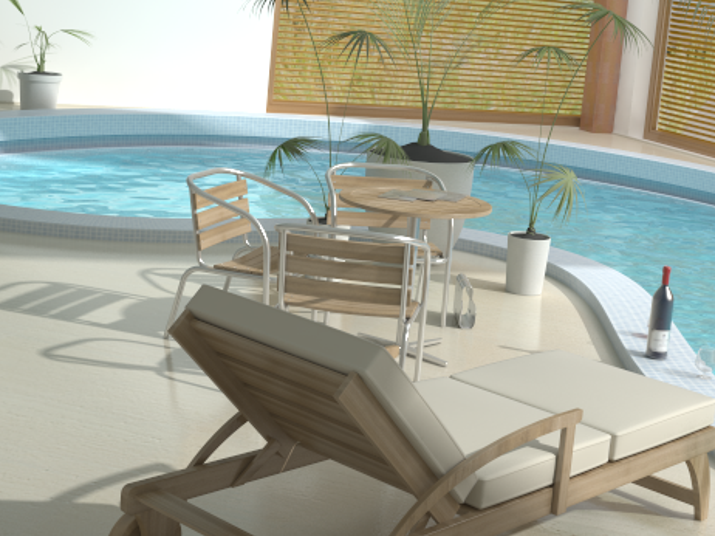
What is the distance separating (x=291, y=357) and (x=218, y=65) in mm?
11481

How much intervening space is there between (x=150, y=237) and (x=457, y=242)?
1.92m

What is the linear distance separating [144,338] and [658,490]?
257cm

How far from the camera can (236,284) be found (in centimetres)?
747

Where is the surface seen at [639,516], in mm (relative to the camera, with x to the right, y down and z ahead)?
(966, 850, 4694)

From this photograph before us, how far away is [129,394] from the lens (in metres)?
5.59

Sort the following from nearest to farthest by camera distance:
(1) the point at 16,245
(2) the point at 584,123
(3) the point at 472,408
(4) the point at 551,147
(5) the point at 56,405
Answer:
(3) the point at 472,408 → (5) the point at 56,405 → (1) the point at 16,245 → (4) the point at 551,147 → (2) the point at 584,123

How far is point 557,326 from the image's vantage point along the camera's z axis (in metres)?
7.13

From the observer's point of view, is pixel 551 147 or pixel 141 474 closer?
pixel 141 474

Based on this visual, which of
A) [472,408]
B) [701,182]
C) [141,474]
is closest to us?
[472,408]

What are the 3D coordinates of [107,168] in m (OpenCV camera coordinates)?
(-2.16, -0.88, 12.30)

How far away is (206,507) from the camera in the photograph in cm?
455

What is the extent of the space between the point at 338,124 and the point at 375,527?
10.2 metres

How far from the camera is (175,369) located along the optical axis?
594cm

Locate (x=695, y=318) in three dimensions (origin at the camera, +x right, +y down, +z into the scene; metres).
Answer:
(2.15, 0.33, 8.63)

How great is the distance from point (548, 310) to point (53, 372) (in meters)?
2.81

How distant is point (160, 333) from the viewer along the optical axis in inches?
254

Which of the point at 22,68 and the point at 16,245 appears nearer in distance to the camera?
the point at 16,245

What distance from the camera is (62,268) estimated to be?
7.50m

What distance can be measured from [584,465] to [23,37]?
35.8 feet

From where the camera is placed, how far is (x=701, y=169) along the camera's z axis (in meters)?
13.3

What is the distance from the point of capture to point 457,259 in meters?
8.55

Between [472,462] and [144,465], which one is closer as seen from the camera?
[472,462]
